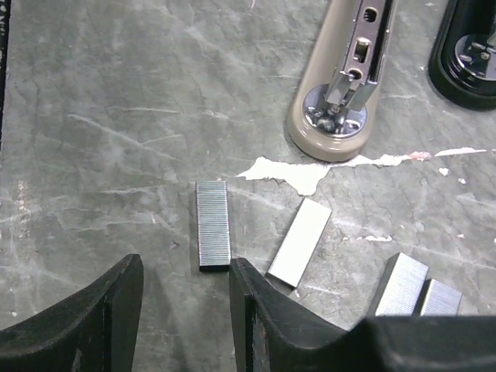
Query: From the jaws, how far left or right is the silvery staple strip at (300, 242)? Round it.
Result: 2 inches right.
